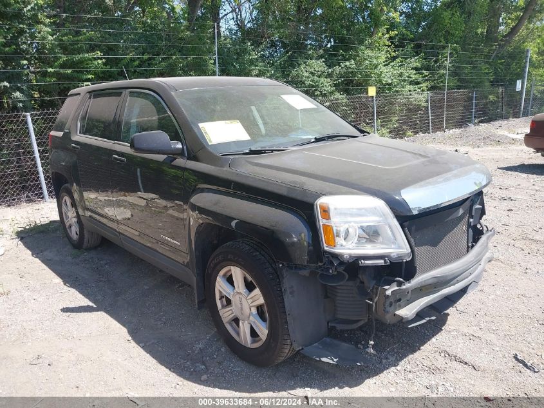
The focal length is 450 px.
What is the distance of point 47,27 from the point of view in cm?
915

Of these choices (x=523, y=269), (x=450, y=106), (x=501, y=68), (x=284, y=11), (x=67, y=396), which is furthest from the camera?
(x=501, y=68)

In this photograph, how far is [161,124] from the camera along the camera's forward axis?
378 cm

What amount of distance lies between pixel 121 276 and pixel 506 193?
610cm

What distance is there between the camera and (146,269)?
16.3ft

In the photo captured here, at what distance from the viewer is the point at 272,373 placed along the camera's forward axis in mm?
3104

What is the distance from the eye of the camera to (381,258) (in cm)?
256

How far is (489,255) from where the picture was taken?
3.51 metres

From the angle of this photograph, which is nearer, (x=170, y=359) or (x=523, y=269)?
(x=170, y=359)

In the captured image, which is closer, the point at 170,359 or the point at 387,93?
the point at 170,359

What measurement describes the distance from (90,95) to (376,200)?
12.4ft

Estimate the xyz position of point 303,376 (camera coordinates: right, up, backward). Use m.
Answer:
(0.22, -1.17, -3.07)

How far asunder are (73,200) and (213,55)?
728cm

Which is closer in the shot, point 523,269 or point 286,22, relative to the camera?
point 523,269

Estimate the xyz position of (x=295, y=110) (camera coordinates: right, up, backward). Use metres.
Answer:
(0.22, 0.86, -4.14)

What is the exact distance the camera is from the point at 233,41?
1255cm

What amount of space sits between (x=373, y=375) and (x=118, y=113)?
329 centimetres

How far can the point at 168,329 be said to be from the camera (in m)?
3.74

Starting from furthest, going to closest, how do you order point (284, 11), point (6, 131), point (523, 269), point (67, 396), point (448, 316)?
point (284, 11) > point (6, 131) > point (523, 269) > point (448, 316) > point (67, 396)

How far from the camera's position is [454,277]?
2980 millimetres

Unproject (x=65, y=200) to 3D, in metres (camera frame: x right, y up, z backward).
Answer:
(-2.59, 0.05, -5.64)

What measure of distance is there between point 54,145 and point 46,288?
185 centimetres

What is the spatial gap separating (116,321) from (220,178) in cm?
171
